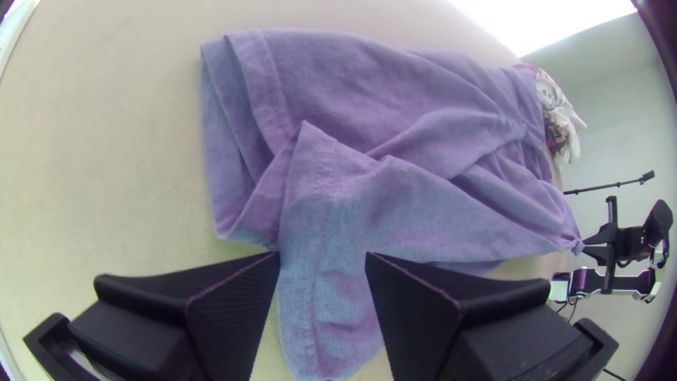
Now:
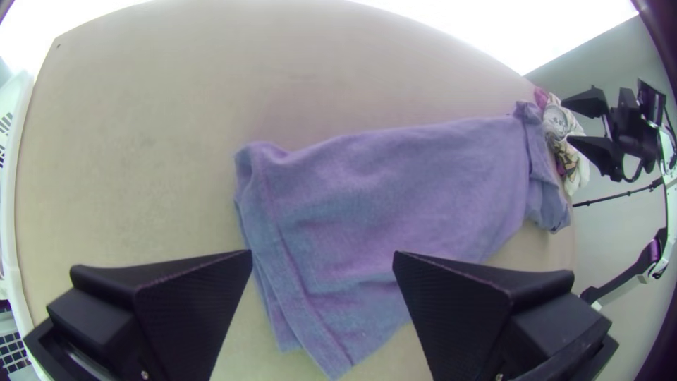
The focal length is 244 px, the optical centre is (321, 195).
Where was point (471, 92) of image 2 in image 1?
[456, 37]
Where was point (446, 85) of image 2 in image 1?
[429, 23]
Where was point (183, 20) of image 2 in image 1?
out of view
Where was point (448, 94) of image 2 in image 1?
[431, 29]
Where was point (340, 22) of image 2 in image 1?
out of view
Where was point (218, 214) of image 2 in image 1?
[179, 74]
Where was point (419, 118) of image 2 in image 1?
[400, 36]
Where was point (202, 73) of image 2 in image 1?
out of view
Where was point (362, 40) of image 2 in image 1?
out of view
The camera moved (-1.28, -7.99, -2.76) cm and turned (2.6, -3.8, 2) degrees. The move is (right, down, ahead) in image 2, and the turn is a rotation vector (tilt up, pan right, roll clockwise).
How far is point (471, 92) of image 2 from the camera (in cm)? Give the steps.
Same point in image 1: (456, 37)
Lens distortion: too large to triangulate
Estimated depth ≈ 29.6 cm
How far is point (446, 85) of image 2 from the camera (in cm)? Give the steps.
Same point in image 1: (429, 23)
Lens distortion: too large to triangulate
Estimated depth ≈ 27.2 cm
